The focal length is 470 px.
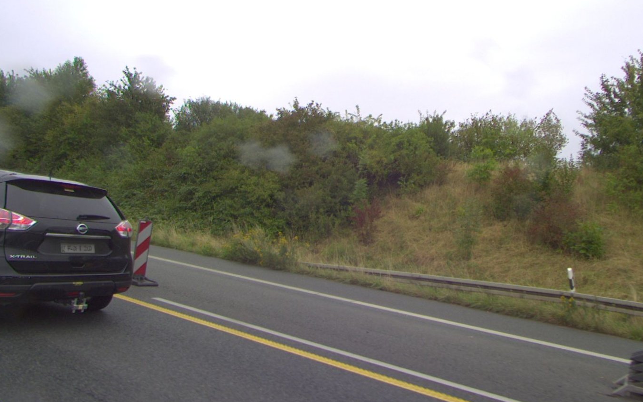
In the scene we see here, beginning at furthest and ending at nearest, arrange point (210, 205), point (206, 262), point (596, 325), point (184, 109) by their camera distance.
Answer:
point (184, 109) > point (210, 205) > point (206, 262) > point (596, 325)

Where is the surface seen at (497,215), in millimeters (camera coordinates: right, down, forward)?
(7223, 565, 18689)

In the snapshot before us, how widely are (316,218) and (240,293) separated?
10.8 m

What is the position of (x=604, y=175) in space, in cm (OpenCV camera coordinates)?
(1179, -104, 1875)

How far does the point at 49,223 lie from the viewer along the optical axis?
4.89 metres

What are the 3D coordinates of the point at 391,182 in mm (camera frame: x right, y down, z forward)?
(3612, -901, 23866)

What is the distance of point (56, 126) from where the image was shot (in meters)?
38.8

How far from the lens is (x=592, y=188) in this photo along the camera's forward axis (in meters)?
19.1

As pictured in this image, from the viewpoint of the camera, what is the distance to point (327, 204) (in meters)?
20.9

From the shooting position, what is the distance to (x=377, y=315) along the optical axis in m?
8.70

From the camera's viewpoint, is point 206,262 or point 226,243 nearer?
point 206,262

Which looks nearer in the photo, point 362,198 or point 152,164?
point 362,198

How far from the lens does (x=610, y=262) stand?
562 inches

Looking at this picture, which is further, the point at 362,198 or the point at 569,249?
the point at 362,198

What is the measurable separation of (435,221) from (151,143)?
1955cm

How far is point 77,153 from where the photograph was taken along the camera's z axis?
35.8 m

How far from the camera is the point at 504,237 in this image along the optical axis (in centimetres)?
1693

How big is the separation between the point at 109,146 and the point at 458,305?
30915 mm

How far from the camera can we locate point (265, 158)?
77.5ft

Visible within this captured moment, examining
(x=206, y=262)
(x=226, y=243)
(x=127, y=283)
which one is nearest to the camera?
(x=127, y=283)

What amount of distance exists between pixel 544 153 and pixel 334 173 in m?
9.00

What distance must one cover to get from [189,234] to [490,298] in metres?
13.1

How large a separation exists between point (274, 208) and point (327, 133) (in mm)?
5034
